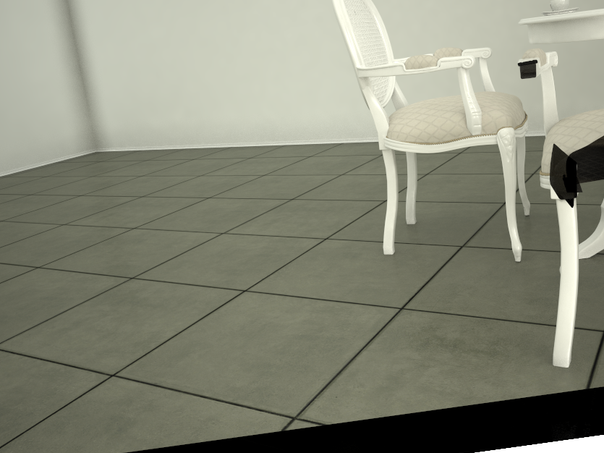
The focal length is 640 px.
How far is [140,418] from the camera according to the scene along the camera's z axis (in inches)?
63.8

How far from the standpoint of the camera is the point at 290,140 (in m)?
5.65

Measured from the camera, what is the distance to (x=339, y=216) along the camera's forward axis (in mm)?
3131

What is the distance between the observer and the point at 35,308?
248 centimetres

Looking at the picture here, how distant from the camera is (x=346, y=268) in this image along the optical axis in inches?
95.5

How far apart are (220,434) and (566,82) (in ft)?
12.2

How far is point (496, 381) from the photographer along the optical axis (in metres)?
1.54

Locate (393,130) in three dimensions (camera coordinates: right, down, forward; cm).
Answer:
(34, -35, 233)

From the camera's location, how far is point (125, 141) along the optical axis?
6.78 m

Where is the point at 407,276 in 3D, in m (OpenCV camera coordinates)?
(0.37, 0.17, 2.26)

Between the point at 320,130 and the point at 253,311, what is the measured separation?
11.5ft

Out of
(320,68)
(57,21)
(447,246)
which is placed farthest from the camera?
(57,21)

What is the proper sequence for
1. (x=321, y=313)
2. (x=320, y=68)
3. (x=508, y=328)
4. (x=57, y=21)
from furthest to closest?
(x=57, y=21) > (x=320, y=68) > (x=321, y=313) > (x=508, y=328)

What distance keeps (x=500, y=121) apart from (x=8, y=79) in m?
5.45

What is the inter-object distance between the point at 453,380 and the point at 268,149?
4.16 meters

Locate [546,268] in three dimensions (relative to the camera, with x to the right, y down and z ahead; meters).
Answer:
(0.83, 0.14, 2.15)

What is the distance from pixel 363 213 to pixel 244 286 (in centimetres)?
93

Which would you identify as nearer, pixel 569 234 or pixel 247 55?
pixel 569 234

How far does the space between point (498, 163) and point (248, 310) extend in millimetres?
2214

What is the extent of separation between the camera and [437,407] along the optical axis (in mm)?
1476

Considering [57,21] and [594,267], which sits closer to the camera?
[594,267]

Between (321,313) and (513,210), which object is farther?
(513,210)

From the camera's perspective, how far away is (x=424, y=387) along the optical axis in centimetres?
156
